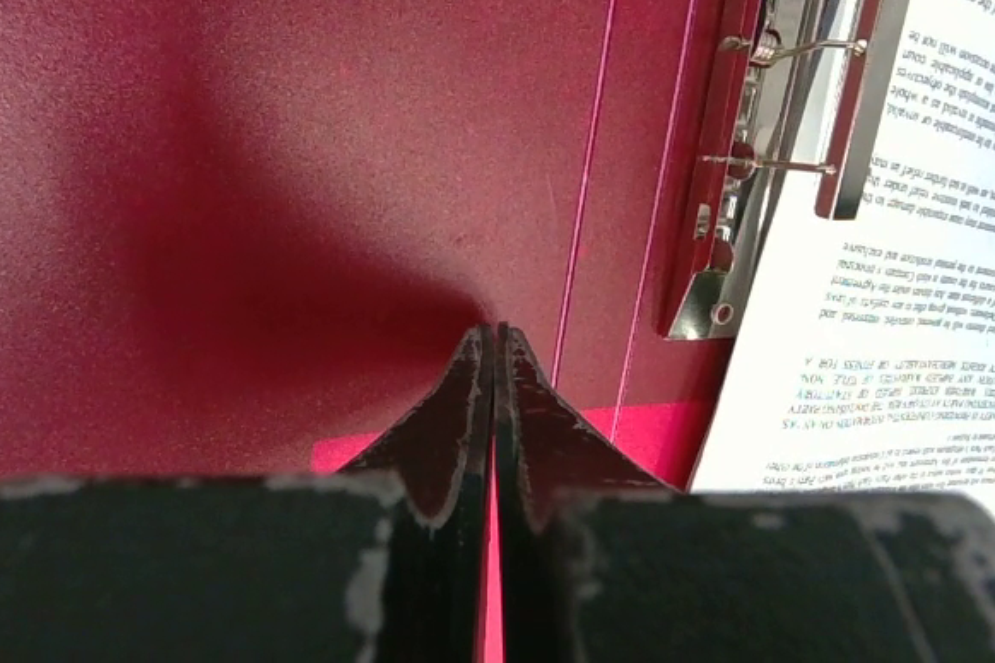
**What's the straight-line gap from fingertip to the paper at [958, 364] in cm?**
about 15.3 centimetres

